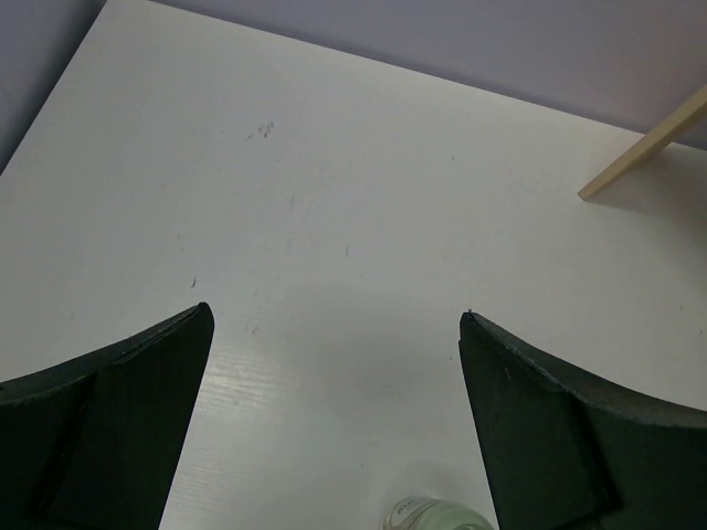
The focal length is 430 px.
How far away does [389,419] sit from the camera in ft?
1.380

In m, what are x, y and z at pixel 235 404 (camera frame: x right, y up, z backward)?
(-0.107, -0.127, -0.399)

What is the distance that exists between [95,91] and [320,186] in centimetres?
29.2

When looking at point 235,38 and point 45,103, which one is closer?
point 45,103

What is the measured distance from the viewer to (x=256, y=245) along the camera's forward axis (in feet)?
1.537

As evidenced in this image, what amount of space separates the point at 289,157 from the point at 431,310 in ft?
0.814

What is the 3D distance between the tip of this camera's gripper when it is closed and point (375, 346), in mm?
307

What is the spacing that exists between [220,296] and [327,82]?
1.097ft

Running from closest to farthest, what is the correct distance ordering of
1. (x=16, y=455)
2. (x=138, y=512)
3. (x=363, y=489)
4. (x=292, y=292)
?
(x=16, y=455) → (x=138, y=512) → (x=363, y=489) → (x=292, y=292)

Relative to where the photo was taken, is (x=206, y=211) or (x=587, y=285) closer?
(x=206, y=211)

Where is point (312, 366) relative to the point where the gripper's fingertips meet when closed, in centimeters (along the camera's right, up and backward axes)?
(-3.3, -7.9, -27.8)

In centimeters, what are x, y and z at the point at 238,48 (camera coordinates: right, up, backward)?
(-15.4, 29.8, -58.1)

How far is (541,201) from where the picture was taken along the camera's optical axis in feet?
1.884

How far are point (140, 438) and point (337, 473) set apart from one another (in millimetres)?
328

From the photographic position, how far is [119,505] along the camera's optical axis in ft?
0.304

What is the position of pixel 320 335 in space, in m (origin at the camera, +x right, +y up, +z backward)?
(-0.032, -0.069, -0.442)

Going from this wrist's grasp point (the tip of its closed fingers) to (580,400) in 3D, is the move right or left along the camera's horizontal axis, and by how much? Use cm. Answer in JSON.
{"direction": "right", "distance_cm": 4.6}

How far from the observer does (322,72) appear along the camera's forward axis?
593 mm

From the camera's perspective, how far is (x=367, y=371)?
436 millimetres

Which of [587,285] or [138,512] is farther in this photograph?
[587,285]

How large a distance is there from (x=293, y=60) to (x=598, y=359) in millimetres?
544

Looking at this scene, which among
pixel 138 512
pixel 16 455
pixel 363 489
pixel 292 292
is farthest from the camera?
pixel 292 292

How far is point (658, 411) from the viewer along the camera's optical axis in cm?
6.8

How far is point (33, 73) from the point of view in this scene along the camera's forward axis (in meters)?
0.493

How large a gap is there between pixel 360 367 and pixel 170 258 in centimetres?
22.4

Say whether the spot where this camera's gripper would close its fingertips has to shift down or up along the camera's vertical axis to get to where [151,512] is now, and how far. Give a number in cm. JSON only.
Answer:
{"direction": "down", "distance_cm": 4.4}

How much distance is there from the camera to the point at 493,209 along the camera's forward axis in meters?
0.552
